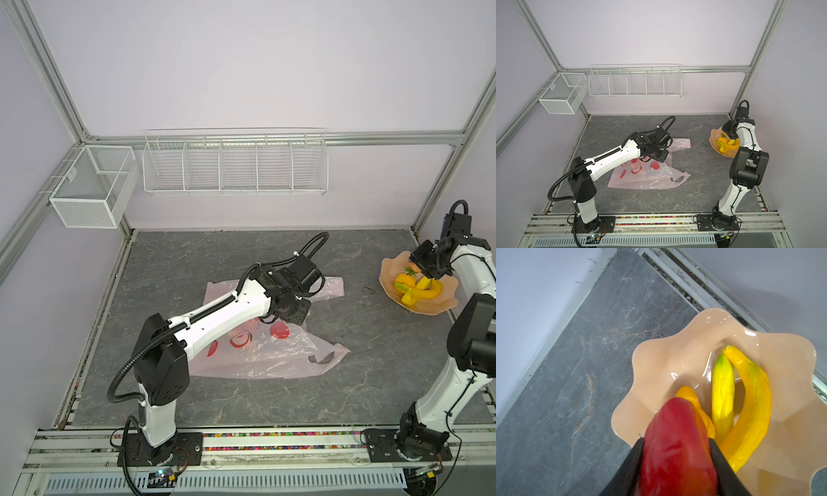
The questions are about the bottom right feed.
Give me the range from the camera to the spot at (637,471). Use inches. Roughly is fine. 3 inches.
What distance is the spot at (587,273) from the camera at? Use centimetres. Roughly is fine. 28 centimetres.
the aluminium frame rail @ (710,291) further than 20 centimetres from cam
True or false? True.
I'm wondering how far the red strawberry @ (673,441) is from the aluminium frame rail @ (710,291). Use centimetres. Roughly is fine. 27 centimetres.
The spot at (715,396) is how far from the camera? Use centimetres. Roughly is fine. 18 centimetres.
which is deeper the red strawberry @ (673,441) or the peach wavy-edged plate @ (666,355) The peach wavy-edged plate.
